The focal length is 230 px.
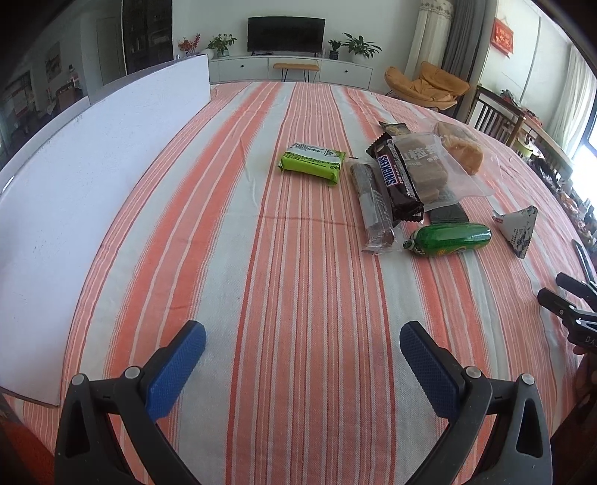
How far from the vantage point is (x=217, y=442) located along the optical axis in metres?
0.080

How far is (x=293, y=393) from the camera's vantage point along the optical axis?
10.0 cm

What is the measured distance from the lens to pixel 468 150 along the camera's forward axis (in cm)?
22.8

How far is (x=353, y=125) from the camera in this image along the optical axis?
292 millimetres

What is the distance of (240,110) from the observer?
30.5 centimetres

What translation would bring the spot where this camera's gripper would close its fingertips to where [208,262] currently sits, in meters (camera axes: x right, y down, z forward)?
(-0.060, -0.031, 0.010)

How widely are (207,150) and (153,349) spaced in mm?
211

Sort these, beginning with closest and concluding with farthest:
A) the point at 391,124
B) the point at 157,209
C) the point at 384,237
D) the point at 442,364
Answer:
1. the point at 442,364
2. the point at 384,237
3. the point at 157,209
4. the point at 391,124

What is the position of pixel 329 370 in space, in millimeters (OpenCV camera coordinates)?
(14, 59, 108)

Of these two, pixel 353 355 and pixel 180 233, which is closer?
pixel 353 355

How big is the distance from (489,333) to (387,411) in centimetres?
10.1

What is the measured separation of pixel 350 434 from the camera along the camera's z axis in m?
0.088

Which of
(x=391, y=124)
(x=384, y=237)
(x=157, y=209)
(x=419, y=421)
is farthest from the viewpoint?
(x=391, y=124)

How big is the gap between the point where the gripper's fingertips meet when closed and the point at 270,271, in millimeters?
33

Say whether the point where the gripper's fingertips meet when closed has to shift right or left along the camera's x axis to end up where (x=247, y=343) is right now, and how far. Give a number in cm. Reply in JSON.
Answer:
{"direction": "left", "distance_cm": 2.8}

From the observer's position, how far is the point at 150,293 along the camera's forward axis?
0.404 ft

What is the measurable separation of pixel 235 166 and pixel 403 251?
169 mm

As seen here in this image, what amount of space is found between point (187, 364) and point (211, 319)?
3.6 cm

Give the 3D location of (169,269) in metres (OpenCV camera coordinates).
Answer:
(-0.087, 0.009, 0.134)

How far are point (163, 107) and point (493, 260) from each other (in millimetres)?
389

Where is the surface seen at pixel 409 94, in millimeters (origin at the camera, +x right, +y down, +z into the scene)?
(873, -1315, 1369)

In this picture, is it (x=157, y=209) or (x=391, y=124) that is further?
(x=391, y=124)

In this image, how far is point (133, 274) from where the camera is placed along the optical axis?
0.129 meters

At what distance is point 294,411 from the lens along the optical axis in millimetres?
95

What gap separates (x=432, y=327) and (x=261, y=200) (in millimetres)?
154

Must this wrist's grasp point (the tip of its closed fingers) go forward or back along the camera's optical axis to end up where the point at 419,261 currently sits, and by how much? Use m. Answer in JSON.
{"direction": "forward", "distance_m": 0.024}
